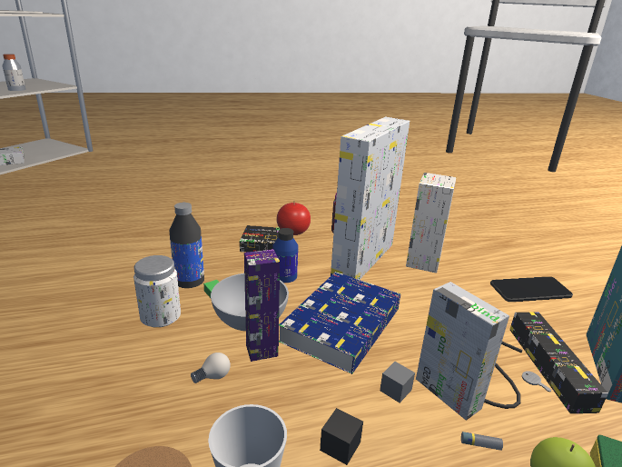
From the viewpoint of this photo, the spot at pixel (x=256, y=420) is 0.529m away.
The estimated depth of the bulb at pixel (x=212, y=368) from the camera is 0.654m.
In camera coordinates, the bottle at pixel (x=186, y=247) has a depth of 0.843m.
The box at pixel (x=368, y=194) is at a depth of 0.847m.
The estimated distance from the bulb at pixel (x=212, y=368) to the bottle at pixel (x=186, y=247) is 0.268m.
